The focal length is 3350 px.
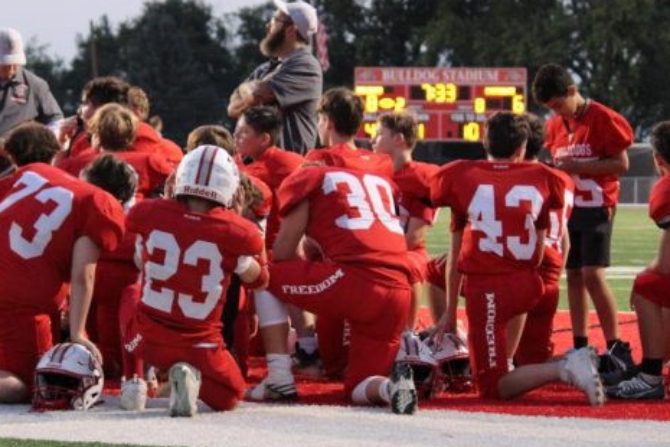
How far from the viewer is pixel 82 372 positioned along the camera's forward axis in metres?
14.6

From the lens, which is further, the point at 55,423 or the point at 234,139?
the point at 234,139

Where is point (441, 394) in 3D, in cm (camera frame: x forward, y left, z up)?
(1611, -51, -82)

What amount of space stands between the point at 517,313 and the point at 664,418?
1.69 metres

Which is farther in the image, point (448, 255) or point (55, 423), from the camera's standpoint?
point (448, 255)

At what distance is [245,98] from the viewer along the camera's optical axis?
732 inches

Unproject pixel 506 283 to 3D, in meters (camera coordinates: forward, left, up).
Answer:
(15.69, -0.80, -0.28)

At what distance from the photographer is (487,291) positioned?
15.7 m

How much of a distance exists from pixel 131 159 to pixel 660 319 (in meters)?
3.35

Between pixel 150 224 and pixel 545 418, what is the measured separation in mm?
1971

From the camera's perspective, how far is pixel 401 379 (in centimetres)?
1455

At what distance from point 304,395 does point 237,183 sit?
54.6 inches

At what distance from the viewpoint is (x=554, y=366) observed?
15.2 metres

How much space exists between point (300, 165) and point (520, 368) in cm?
227

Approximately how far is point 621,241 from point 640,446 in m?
39.4

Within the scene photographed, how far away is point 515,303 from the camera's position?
1565cm

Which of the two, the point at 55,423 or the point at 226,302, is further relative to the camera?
the point at 226,302

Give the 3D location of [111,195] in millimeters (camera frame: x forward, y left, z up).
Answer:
(15718, 1048, 132)

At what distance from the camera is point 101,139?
17.1 meters

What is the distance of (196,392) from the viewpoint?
1426cm

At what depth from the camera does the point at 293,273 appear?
15.5 m
